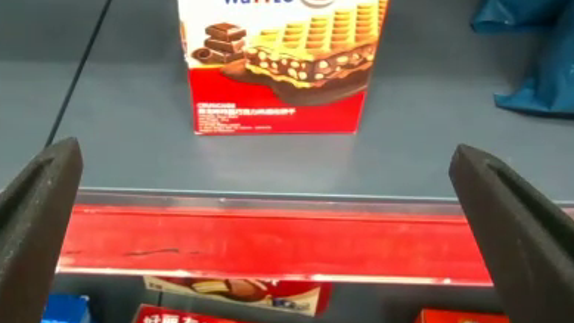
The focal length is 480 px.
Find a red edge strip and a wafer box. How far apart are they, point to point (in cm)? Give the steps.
Red edge strip: at (357, 244), depth ≈ 25.0 cm
Wafer box: at (281, 15), depth ≈ 23.2 cm
Gap in the image plane ≈ 12.0 cm
Depth gap = 25.0 - 23.2 = 1.8 cm
Total distance = √(gap in the image plane² + depth gap²) = √(12.0² + 1.8²) = 12.1 cm
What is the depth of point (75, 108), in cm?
30.2
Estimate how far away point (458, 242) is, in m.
0.246
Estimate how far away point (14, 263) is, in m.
0.083
